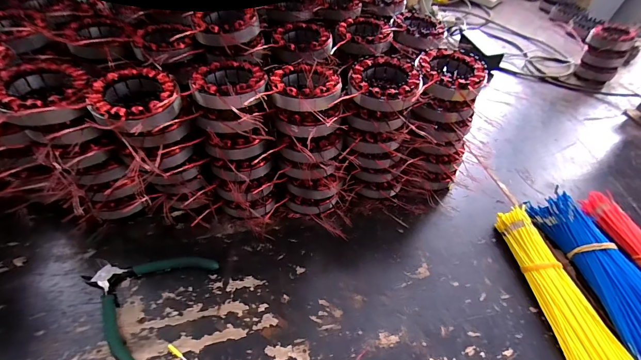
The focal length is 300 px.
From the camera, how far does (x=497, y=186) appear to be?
1.671 feet

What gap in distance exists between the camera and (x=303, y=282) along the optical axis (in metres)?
0.382

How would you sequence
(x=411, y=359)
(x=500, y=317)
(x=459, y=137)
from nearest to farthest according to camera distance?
(x=411, y=359) → (x=500, y=317) → (x=459, y=137)

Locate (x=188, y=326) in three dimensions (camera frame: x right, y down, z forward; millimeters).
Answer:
(-145, 161, 335)

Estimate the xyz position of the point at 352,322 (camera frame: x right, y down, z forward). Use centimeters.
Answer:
(3.6, 16.3, 34.9)

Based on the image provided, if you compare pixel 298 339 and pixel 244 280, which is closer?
pixel 298 339

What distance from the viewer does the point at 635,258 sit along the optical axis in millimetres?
416

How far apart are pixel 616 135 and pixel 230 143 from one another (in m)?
0.788

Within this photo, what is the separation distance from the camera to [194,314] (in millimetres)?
344

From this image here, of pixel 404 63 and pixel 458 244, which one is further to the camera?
pixel 458 244

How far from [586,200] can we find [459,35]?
58.3 centimetres

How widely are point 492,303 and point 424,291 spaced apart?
0.082m

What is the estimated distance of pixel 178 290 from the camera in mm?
359

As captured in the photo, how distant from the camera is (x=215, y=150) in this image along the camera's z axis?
374mm

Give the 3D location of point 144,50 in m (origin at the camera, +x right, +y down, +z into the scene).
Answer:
(-0.228, -0.168, 0.395)

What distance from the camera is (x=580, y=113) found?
0.691m

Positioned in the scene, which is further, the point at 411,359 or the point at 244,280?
the point at 244,280

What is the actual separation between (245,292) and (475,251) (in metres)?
0.314

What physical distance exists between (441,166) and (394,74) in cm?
15.7

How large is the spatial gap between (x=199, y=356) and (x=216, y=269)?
0.098 m

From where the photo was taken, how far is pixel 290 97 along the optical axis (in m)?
0.341

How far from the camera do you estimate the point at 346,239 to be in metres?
0.417

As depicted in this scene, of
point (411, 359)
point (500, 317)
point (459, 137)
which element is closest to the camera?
point (411, 359)
